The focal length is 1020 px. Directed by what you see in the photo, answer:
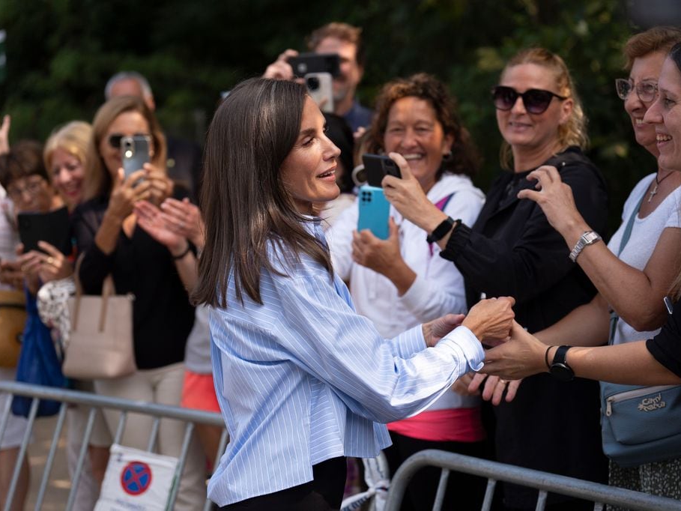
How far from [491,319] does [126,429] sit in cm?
248

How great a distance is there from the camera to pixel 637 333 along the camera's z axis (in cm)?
319

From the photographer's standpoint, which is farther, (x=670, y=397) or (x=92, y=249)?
(x=92, y=249)

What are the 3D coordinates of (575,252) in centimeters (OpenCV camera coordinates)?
(71, -1, 309)

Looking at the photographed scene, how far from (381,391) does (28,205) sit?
3.60 metres

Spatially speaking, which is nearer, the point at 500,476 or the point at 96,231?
the point at 500,476

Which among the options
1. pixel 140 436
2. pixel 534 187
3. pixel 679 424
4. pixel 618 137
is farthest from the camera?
pixel 618 137

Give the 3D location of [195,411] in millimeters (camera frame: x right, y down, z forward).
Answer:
(-549, 593, 3851)

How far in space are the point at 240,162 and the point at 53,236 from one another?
2.77 meters

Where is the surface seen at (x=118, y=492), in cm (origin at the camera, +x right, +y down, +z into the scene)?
(-90, 96, 409)

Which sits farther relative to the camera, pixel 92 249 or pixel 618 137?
pixel 618 137

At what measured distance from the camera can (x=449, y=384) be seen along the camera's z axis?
8.79 ft

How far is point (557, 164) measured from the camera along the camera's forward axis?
143 inches

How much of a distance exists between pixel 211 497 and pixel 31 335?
278 centimetres

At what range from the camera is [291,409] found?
2653mm

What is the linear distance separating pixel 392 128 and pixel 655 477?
6.14ft

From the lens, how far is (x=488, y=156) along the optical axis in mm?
6379

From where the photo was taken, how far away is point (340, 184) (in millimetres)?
4903

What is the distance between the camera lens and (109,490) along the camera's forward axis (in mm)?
4121

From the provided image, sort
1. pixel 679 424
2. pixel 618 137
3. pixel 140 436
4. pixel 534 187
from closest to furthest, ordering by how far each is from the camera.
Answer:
pixel 679 424
pixel 534 187
pixel 140 436
pixel 618 137

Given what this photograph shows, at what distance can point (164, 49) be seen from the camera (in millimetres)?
12373

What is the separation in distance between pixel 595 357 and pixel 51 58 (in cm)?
1171

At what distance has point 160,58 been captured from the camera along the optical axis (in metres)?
11.9
